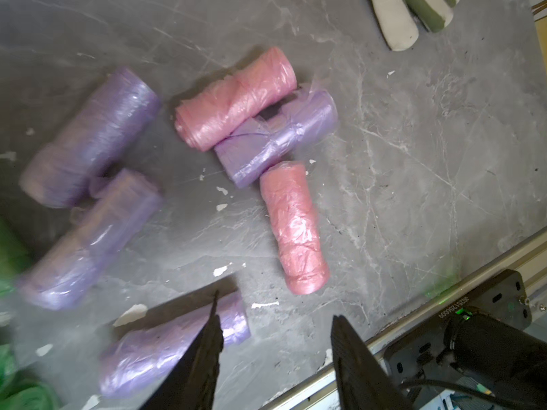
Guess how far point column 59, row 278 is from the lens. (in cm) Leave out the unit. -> 15
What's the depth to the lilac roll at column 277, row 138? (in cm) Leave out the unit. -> 18
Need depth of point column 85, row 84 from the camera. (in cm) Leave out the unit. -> 18
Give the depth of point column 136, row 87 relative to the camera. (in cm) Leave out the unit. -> 16
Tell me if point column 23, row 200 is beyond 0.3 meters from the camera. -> no
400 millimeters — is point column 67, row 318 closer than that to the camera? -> yes
